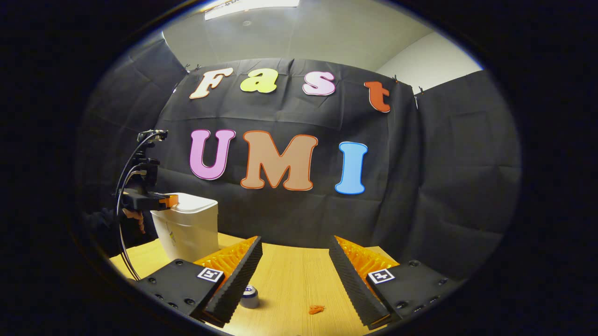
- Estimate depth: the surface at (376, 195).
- about 73 centimeters
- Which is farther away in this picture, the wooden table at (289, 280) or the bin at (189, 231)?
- the wooden table
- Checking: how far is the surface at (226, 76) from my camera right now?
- about 74 centimeters
